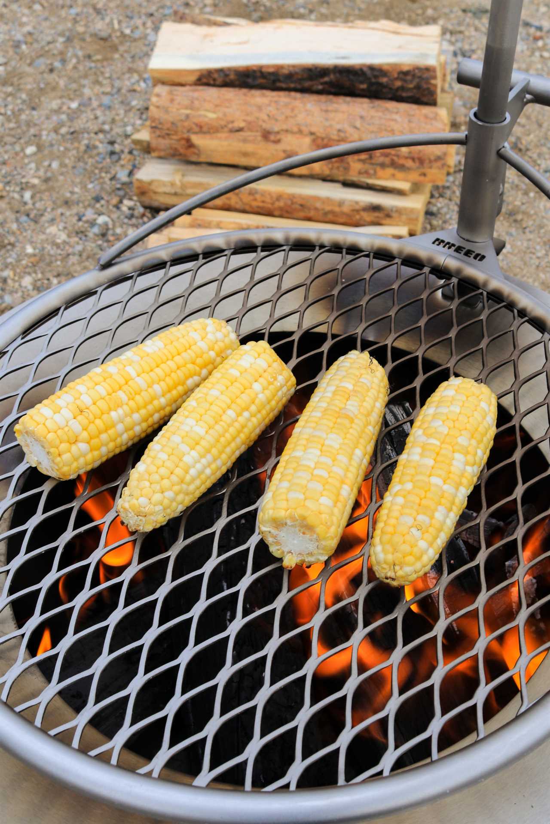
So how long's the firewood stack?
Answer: 1.4 ft end to end.
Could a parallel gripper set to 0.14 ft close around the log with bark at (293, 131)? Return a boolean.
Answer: false
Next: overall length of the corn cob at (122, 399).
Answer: Roughly 0.6 ft.
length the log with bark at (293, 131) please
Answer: About 1.3 ft.
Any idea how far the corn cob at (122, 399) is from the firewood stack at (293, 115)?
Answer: roughly 2.5 ft
